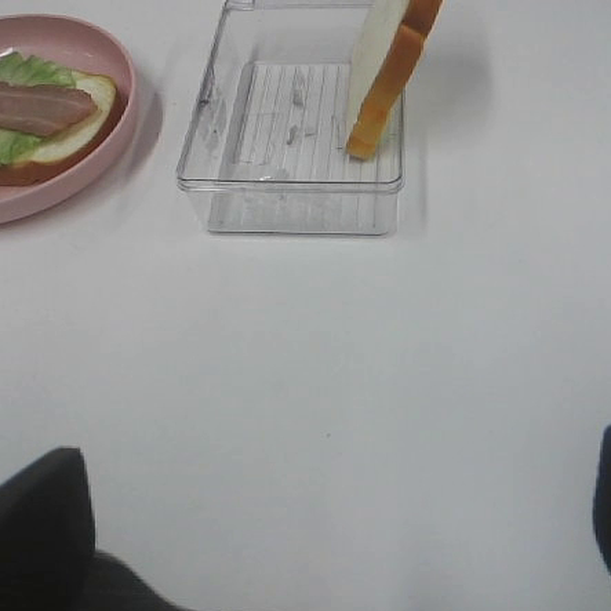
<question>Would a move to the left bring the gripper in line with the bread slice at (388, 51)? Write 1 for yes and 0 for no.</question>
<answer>0</answer>
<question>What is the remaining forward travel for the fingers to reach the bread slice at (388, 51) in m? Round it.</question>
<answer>About 0.31 m</answer>
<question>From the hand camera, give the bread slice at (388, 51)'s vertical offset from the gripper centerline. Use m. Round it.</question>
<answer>0.07 m up</answer>
